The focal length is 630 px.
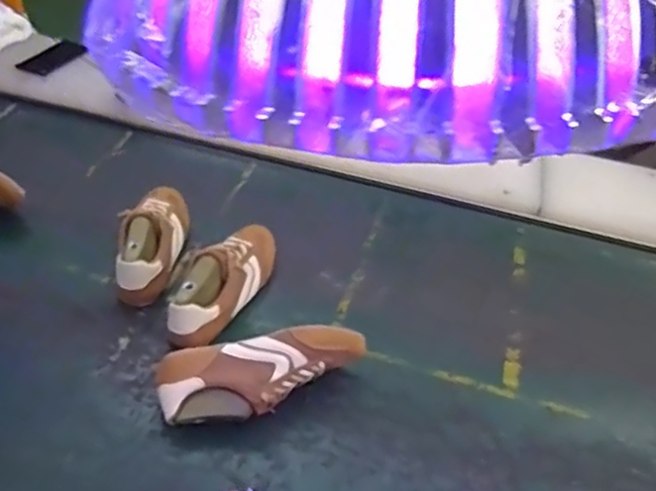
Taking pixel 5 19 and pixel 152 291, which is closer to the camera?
pixel 152 291

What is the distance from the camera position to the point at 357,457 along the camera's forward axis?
0.769 m

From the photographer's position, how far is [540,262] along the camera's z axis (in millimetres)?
1126

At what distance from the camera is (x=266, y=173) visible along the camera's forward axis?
122.6 cm

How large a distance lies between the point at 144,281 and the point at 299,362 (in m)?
0.280

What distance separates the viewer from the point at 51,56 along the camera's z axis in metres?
1.447

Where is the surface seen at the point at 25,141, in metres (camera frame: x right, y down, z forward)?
(-0.612, -0.211, 1.280)

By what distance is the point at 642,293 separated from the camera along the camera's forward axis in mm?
1094

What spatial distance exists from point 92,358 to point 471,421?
514 millimetres

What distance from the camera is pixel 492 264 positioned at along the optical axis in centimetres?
110.6

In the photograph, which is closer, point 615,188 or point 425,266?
point 425,266

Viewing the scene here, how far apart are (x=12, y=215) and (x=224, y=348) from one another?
0.528m

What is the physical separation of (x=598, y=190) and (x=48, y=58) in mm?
1223

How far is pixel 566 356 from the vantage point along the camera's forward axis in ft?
3.099

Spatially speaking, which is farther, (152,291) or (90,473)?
(152,291)

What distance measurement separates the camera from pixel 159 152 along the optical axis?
126.3 cm

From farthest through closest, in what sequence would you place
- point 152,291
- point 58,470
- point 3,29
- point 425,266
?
1. point 3,29
2. point 425,266
3. point 152,291
4. point 58,470

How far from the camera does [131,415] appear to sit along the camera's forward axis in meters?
0.791

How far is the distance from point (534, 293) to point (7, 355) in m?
0.808

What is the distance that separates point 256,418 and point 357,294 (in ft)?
0.930

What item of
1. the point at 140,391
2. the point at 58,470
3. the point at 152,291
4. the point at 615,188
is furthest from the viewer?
the point at 615,188

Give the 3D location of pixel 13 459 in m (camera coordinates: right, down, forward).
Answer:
(-0.364, 0.249, 0.733)

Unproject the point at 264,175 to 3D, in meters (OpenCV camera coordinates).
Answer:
(-0.123, -0.135, 1.220)
